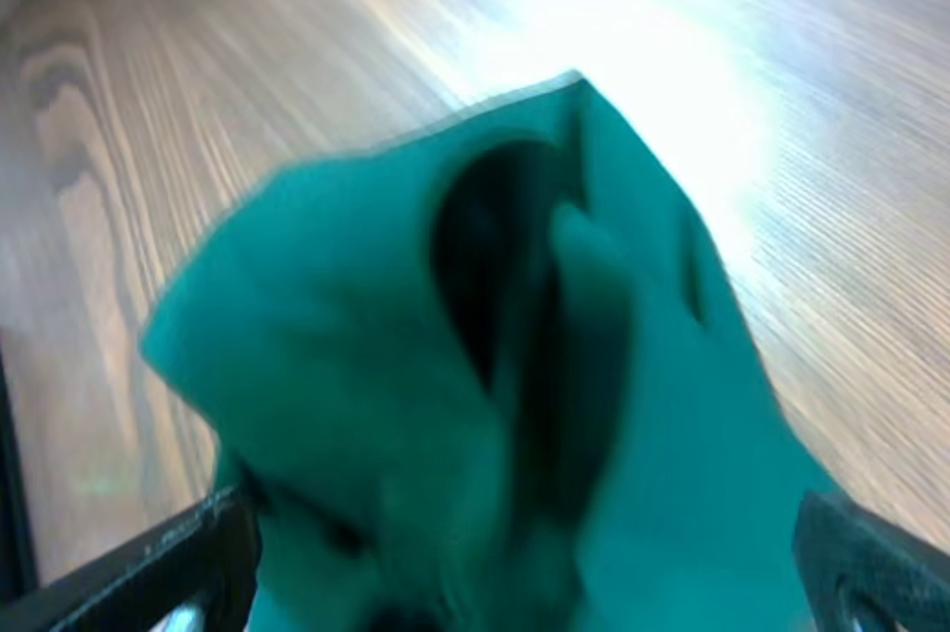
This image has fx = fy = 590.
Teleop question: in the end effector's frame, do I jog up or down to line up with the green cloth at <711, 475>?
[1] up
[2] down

2

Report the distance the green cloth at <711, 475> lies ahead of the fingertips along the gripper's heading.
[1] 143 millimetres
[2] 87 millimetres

2

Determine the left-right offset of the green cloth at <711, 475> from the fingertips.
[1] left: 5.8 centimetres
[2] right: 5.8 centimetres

2

